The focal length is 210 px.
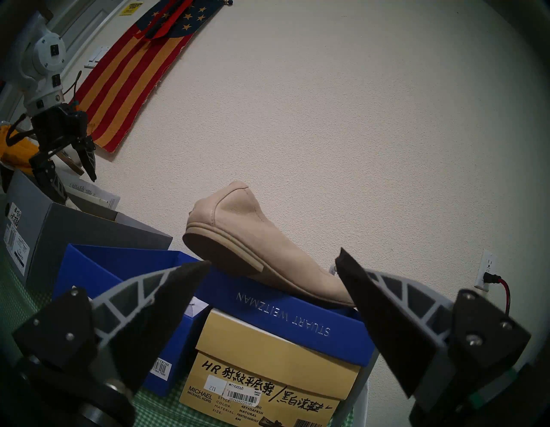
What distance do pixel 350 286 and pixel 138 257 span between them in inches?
12.76

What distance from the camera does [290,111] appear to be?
22.61 inches

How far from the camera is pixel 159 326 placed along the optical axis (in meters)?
0.07

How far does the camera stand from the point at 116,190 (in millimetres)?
557

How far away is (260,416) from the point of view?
145 mm

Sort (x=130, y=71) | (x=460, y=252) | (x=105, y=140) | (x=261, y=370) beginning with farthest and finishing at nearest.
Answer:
(x=130, y=71) → (x=105, y=140) → (x=460, y=252) → (x=261, y=370)

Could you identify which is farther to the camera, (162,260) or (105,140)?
(105,140)

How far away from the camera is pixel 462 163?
530mm

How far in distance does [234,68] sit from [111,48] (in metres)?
0.54

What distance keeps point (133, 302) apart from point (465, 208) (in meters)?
0.74

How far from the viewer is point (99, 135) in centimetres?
57.8

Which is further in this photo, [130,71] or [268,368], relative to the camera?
[130,71]

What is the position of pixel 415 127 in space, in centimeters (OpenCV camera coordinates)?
(41.6, -23.6, 55.3)

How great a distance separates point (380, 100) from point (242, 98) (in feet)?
1.32

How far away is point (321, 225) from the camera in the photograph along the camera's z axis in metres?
0.52

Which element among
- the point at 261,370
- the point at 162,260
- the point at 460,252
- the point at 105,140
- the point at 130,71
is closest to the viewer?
the point at 261,370

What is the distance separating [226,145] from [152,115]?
266mm

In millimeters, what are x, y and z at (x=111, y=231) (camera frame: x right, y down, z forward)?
(-236, 33, 282)

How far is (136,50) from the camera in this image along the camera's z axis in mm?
634

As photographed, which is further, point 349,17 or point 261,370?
point 349,17

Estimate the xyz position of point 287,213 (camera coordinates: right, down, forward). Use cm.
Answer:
(4.0, 1.0, 52.8)

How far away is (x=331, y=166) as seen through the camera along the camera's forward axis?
0.54m

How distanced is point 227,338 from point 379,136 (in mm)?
599
